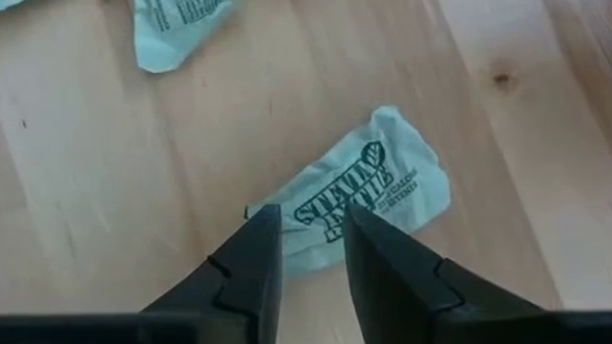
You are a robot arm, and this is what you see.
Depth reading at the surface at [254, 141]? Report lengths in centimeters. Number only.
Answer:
12.2
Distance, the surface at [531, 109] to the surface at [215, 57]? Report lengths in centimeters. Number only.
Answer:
9.5
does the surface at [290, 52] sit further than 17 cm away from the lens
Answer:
No
